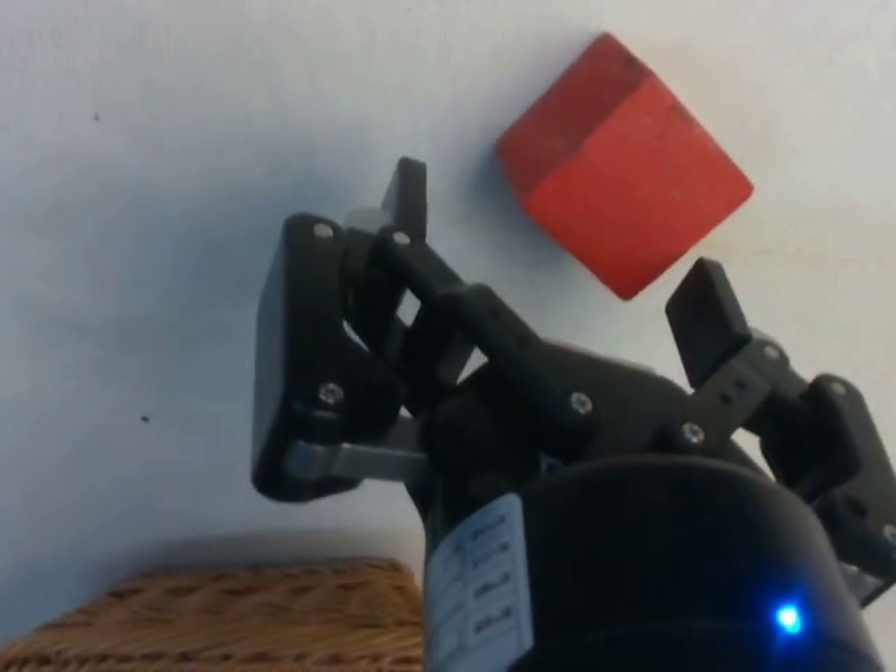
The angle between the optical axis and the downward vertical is 32 deg.
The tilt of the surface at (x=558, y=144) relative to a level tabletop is 88 deg.
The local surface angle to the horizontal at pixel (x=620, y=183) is 4 deg.
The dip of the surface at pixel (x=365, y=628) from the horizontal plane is 66 deg.
